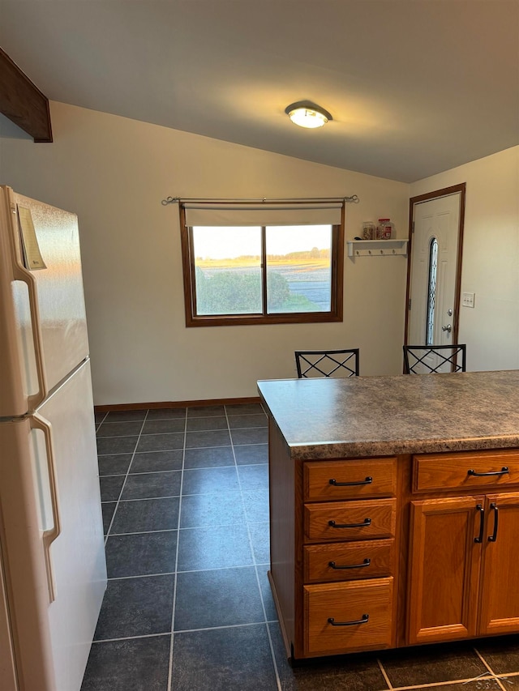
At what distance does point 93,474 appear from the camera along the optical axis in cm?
189

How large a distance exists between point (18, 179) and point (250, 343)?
264 centimetres

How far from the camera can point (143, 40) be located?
2.59 metres

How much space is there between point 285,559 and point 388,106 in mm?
2652

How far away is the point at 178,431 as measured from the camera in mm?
4016

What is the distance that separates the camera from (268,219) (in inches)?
175

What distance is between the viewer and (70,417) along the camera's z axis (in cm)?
153

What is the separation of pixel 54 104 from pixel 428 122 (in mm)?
3177

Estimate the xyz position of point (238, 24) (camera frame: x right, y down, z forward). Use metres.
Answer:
(-0.10, -1.55, 2.18)

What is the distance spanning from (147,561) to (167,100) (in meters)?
3.23

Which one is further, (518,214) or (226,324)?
(226,324)

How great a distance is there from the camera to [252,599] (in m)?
1.99

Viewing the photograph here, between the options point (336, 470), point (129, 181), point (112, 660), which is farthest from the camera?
point (129, 181)

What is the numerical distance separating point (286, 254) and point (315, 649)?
364 cm

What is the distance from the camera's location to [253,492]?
290 centimetres

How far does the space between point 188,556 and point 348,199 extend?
3.61 meters

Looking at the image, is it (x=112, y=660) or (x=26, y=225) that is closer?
(x=26, y=225)

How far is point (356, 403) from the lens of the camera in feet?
5.99

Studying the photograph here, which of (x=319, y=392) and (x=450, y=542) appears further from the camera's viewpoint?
(x=319, y=392)

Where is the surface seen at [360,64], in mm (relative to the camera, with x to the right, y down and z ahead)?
(521, -1451, 2328)

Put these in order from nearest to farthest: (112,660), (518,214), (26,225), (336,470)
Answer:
(26,225) < (336,470) < (112,660) < (518,214)

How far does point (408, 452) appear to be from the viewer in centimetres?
143

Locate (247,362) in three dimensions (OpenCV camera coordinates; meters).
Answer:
(-0.12, 0.18, 4.70)
